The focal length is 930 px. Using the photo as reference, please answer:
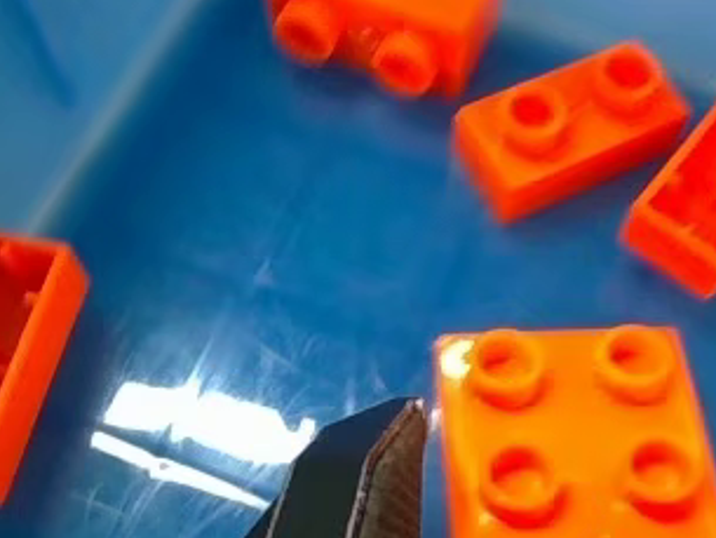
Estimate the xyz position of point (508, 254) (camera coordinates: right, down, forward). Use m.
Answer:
(0.024, -0.002, 0.147)

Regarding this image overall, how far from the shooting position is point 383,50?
0.156 meters

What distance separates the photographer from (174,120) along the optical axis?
161mm

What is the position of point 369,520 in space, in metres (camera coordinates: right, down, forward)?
(0.001, 0.022, 0.079)

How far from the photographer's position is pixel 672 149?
0.154 metres

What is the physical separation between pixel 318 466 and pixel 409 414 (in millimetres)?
19

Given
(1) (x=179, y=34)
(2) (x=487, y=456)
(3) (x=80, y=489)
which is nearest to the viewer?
(2) (x=487, y=456)

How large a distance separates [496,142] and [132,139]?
0.195ft

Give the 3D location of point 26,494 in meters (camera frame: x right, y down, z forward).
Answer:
(-0.044, 0.031, 0.128)

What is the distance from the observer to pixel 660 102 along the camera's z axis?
0.151 metres

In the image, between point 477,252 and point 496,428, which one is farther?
point 477,252

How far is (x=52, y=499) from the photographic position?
0.418 ft

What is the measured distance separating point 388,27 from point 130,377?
70mm

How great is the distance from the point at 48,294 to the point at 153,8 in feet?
0.197

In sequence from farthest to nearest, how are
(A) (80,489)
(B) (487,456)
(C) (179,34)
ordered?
(C) (179,34)
(A) (80,489)
(B) (487,456)

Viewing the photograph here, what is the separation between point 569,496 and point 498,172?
0.063 m

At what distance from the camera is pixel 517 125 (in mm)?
145

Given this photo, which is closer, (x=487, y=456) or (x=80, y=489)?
(x=487, y=456)

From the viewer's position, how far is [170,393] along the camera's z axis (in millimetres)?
136

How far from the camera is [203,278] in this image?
0.479 ft

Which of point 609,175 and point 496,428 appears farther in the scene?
point 609,175

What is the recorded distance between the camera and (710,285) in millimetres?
137
